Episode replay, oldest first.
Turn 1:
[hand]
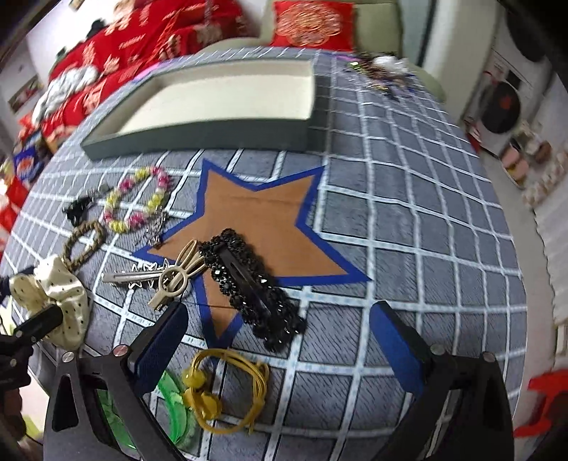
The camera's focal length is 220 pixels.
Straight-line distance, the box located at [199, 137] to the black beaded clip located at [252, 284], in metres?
0.144 m
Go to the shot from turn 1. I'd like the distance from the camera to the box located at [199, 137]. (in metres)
0.176 m
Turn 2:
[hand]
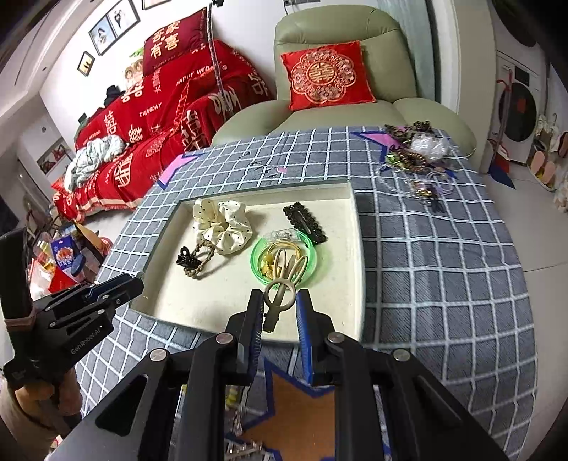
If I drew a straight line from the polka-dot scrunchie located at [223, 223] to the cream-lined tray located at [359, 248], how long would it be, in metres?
0.188 m
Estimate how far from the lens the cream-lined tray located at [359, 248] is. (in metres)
0.217 m
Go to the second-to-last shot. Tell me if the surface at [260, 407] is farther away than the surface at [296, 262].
no
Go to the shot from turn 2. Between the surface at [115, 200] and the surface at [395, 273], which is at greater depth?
the surface at [115, 200]
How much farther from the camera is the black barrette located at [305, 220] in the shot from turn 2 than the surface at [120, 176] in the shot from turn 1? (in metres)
0.107 m
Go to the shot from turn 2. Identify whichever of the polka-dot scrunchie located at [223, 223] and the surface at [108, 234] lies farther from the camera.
the surface at [108, 234]
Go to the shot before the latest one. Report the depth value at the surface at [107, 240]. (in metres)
0.147 m
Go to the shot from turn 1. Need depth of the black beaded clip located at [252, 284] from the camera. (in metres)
0.126 m
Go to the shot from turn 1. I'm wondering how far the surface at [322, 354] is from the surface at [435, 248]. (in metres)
0.118 m
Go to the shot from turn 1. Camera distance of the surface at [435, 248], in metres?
0.139 m
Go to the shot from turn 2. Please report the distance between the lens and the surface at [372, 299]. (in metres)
0.210 m
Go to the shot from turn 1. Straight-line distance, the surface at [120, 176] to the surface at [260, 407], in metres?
0.240 m
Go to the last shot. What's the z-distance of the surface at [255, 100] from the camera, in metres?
1.292 m
